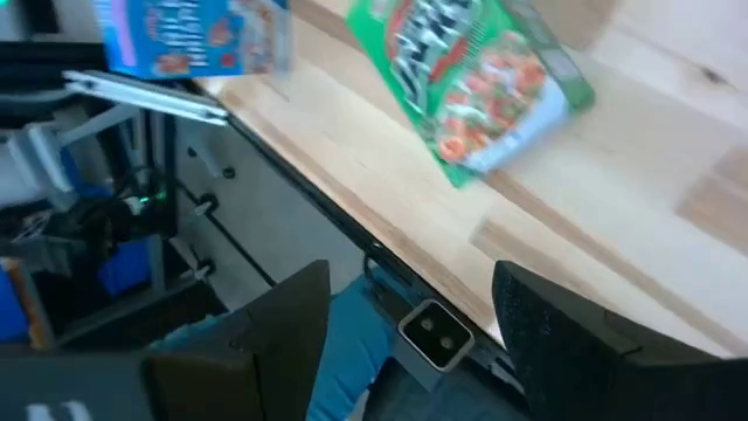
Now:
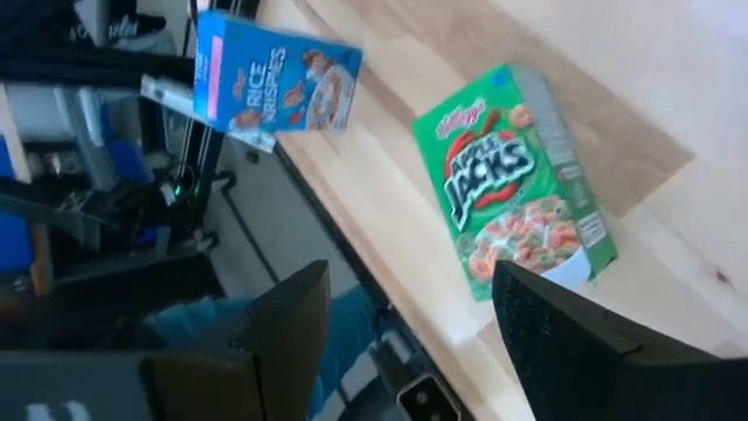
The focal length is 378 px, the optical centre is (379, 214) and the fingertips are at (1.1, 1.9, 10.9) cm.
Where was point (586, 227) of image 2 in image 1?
[551, 59]
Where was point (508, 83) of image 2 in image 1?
out of view
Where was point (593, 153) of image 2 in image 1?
out of view
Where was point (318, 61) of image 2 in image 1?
out of view
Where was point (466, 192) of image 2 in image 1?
[416, 66]
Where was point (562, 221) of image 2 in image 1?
[524, 56]
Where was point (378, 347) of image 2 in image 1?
[370, 286]
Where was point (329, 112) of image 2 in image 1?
[266, 52]
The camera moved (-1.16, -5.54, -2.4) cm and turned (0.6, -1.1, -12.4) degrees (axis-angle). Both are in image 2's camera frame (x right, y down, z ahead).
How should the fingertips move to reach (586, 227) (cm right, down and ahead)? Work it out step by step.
Same point in image 1: (551, 59)
Lens distortion: small
Without the rotation = (551, 59) rotated by (-0.6, 1.1, 12.4) degrees = (588, 104)
Shift in y = 104 − 227 = -123 px
Pixels from centre = 104 − 214 = -110 px
Depth = (focal length × move down − pixels from centre × move ahead) / shift = (378 × (-5.54) − (-110) × (-2.4)) / (-123) = (-2094.12 − 264) / (-123) = -2358.12 / (-123) = 19.2 cm
Right of the camera = (x − centre x) × depth / focal length = (586 − 379) × 19.2 / 378 = 10.5 cm
Down from the camera = (y − centre y) × depth / focal length = (227 − 214) × 19.2 / 378 = 0.7 cm
Offset = (right, down, depth) − fingertips = (10.5, 0.7, 19.2) − (1.1, 1.9, 10.9) = (9.4, -1.2, 8.3) cm
Between the fingers? no
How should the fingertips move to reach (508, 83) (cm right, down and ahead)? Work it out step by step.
Same point in image 1: out of view, so can't triangulate
Depth by eye ≈ 19.5 cm
Right of the camera ≈ 6.8 cm
Down from the camera ≈ -6.8 cm
Offset = (right, down, depth) − fingertips = (6.8, -6.8, 19.5) − (1.1, 1.9, 10.9) = (5.7, -8.7, 8.6) cm
Between the fingers? no
